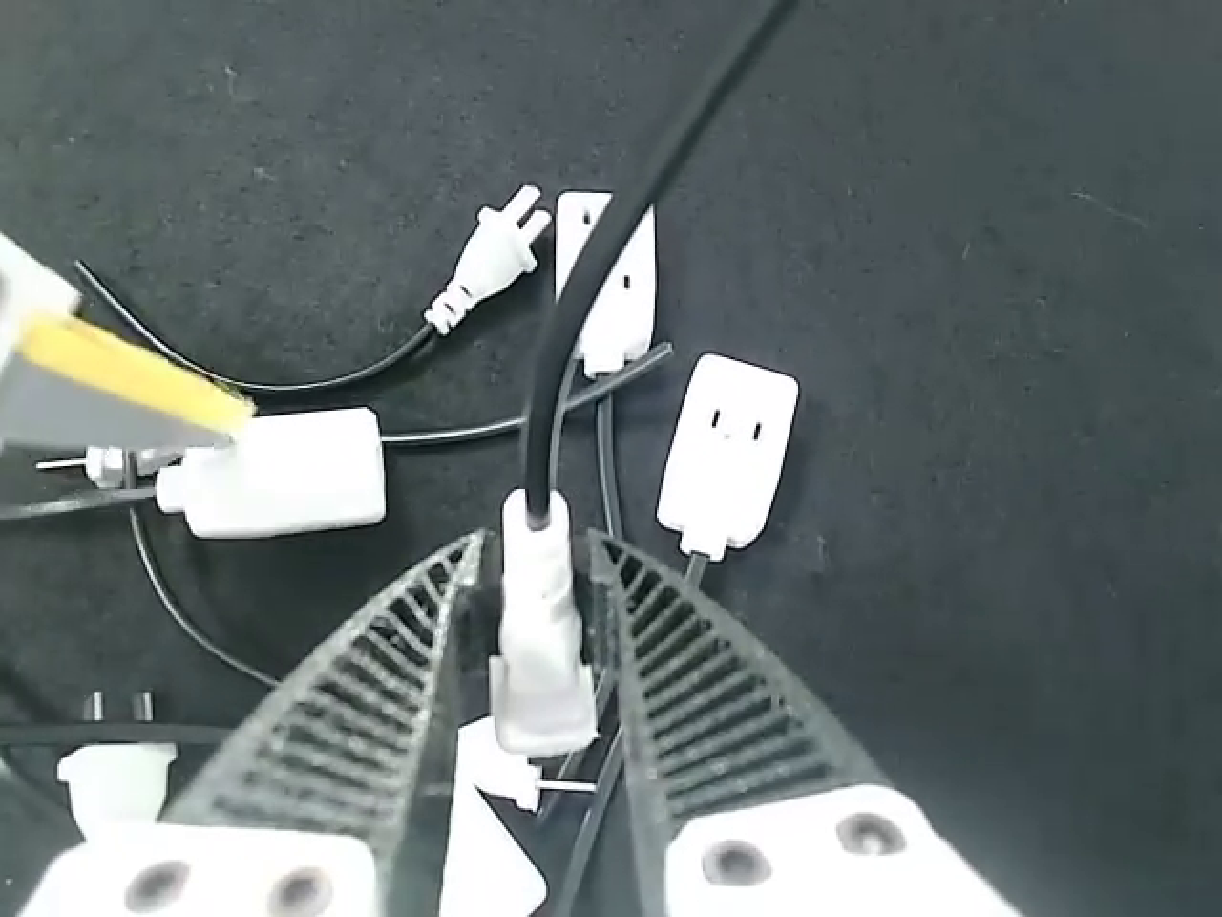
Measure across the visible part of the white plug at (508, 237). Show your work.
Physical span ~ 4.5 cm
Opposite edges: (465, 316), (536, 187)
Span in the image = sqrt((536 - 465)**2 + (316 - 187)**2) = 147 px
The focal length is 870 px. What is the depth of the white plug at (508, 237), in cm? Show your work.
Distance = focal length * physical span / span in the image = 870 * 4.5 / 147 = 26.6 cm
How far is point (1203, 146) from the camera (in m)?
0.31
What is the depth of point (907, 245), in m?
0.29
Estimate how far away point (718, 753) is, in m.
0.09
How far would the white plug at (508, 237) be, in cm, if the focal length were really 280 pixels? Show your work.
Distance = focal length * physical span / span in the image = 280 * 4.5 / 147 = 8.6 cm
